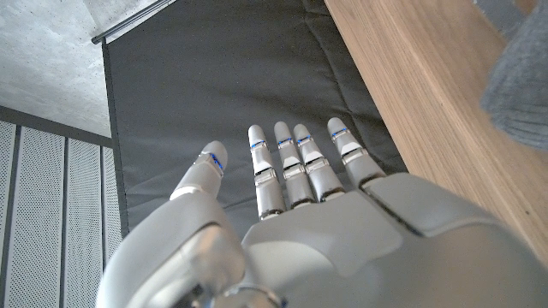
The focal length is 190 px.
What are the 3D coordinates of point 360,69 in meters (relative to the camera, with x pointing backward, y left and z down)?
(-0.427, -0.202, -0.184)

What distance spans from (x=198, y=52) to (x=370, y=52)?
0.512 meters

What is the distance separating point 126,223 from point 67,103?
90.9 centimetres

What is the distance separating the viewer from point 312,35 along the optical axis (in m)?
0.495

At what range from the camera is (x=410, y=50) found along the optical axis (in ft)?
0.847

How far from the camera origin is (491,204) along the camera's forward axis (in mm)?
209

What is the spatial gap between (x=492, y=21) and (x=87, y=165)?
1.728 metres

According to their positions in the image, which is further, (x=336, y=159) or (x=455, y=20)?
(x=336, y=159)

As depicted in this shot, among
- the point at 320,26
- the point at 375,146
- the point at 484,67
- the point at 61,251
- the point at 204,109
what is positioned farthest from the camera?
the point at 61,251

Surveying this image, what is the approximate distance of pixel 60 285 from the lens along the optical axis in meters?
0.938

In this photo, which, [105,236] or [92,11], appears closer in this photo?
[92,11]

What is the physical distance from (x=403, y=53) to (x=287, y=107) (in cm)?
26.4

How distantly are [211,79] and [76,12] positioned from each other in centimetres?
63.2

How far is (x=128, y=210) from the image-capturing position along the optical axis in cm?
63.1

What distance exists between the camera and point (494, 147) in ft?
0.619

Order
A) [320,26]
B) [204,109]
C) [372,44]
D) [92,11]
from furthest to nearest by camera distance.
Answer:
[92,11], [204,109], [320,26], [372,44]

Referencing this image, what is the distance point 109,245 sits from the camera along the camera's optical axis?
117.3 centimetres

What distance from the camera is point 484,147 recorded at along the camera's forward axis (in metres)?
0.198

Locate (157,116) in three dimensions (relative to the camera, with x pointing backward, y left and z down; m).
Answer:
(-0.640, 0.376, -0.130)

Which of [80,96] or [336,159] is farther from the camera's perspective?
[80,96]

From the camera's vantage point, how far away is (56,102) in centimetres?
102.2

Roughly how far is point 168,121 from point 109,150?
1.122 metres

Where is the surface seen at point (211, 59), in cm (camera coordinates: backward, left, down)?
(-59.6, 18.2, -28.6)
